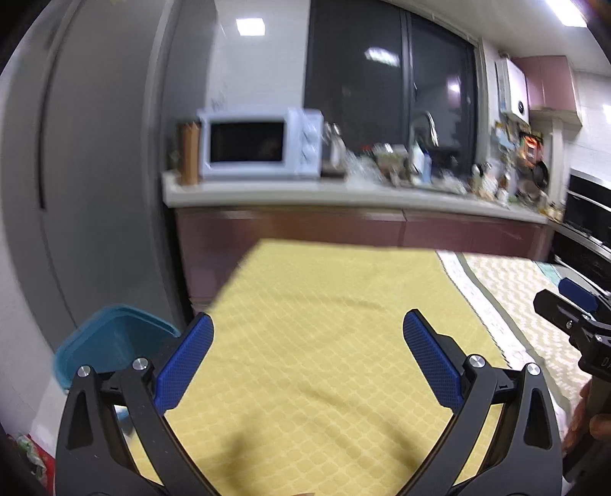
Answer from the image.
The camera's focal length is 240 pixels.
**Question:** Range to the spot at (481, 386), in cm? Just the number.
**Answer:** 4.8

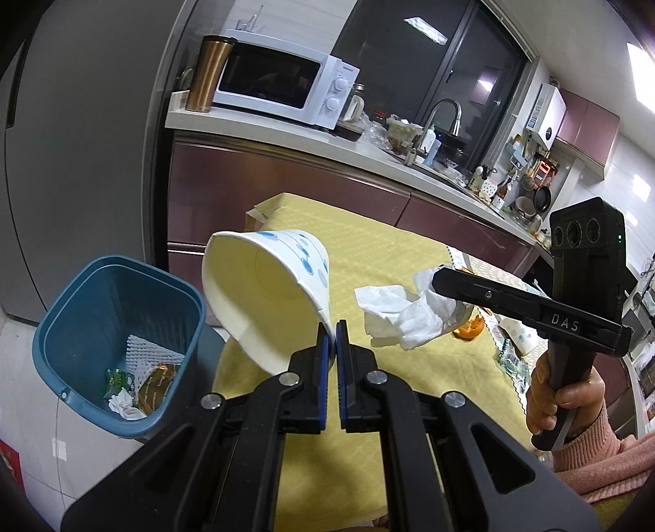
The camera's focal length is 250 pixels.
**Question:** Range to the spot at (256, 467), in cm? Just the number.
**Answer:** 4.3

